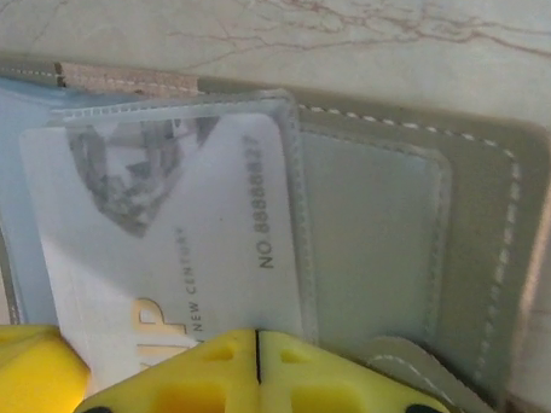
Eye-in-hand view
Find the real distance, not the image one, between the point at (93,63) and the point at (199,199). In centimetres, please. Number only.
4.7
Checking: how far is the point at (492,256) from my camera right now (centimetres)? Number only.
6.8
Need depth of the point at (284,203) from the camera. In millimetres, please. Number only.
81
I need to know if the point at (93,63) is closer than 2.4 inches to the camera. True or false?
false
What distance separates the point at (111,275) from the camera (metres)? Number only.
0.096
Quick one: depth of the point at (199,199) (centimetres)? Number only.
8.5
